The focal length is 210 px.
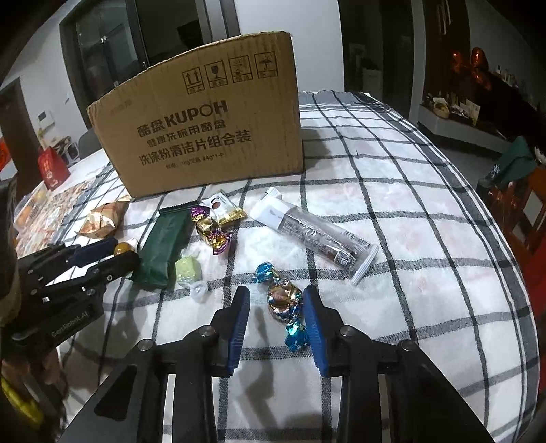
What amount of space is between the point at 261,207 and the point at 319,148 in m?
0.140

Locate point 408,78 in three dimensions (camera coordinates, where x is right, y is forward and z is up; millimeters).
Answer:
(1612, 1644, 1906)

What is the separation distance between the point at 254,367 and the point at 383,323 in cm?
8.5

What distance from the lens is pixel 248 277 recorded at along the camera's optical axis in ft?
0.493

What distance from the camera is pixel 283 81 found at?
0.143m

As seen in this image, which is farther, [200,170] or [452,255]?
[200,170]

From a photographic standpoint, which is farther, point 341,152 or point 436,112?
point 436,112

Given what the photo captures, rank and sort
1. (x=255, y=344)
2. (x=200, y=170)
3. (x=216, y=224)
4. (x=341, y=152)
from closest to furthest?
(x=255, y=344), (x=216, y=224), (x=200, y=170), (x=341, y=152)

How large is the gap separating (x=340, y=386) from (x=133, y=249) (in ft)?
0.695

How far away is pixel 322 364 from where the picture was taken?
6.4 cm

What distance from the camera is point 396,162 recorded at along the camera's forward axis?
0.224 metres

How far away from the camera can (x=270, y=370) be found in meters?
0.106

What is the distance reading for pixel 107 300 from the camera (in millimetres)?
148

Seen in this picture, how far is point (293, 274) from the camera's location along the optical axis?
0.147 metres

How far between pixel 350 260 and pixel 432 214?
111 mm

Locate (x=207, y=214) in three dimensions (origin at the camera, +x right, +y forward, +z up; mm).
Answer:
(-63, 186, 19)

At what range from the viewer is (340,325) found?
0.262 ft
